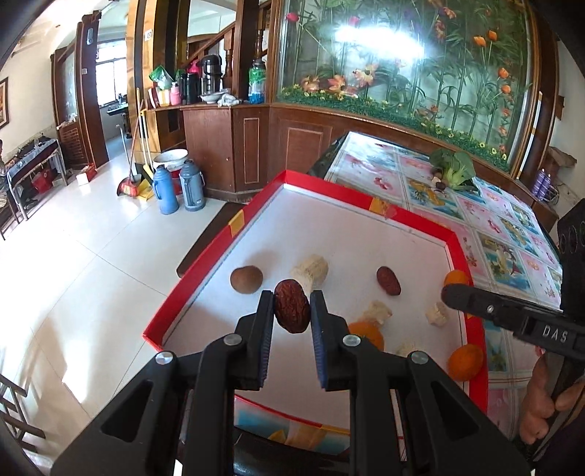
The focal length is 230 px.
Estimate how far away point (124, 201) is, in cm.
159.2
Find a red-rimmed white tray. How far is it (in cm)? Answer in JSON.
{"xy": [301, 215], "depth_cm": 26.3}
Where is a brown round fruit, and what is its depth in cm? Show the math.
Location: (246, 280)
Edges: (230, 279), (263, 279)
Size in pixels = 263 - 230 = 33 px
Physical size: about 2.6 cm
Distance = focal length * physical size / size in pixels = 230 * 2.6 / 33 = 18.1 cm
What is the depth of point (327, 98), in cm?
115.7
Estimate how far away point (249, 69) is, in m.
1.149
